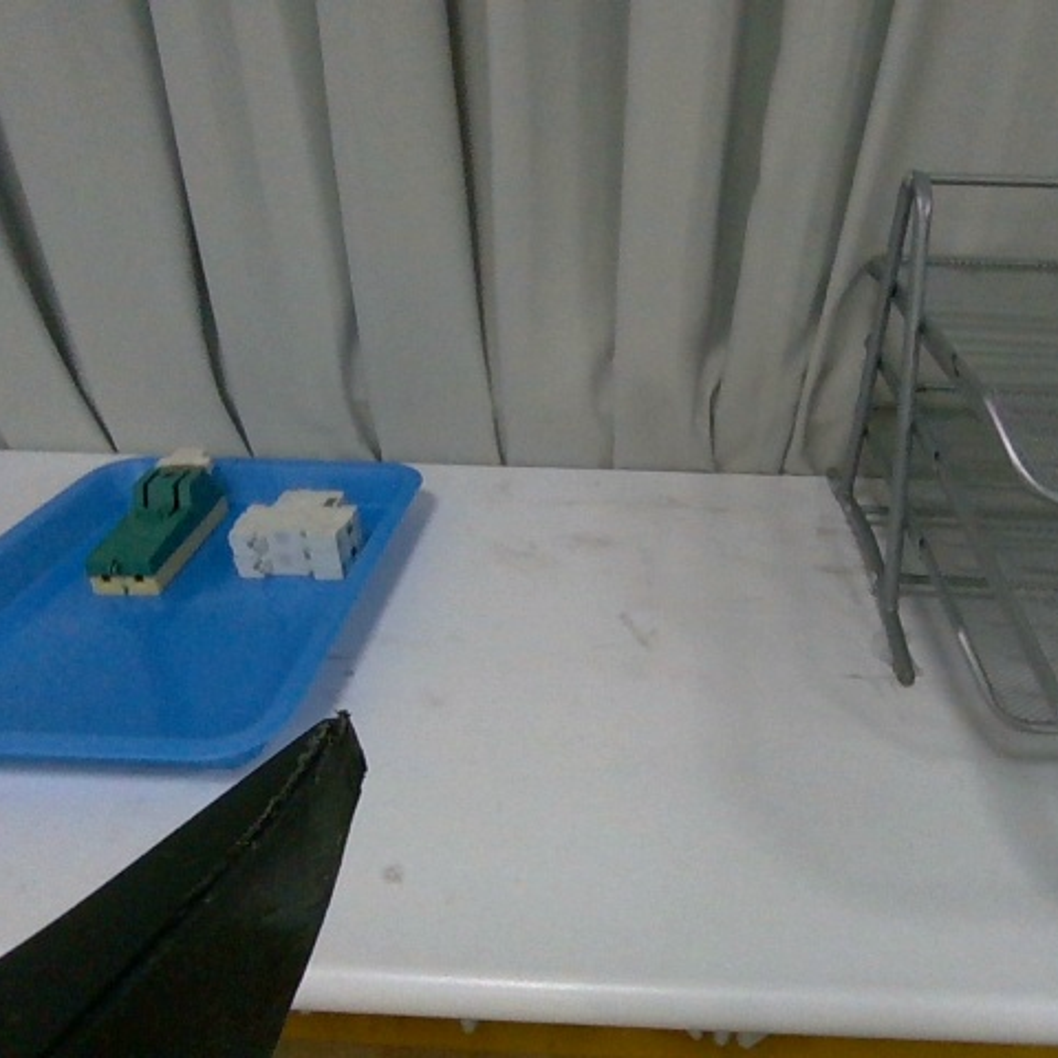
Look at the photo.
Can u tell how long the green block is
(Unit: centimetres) 12.2
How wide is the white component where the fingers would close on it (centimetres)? 8.3
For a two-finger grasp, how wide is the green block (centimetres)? 5.4
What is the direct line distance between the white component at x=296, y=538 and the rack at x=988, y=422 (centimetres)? 42.5
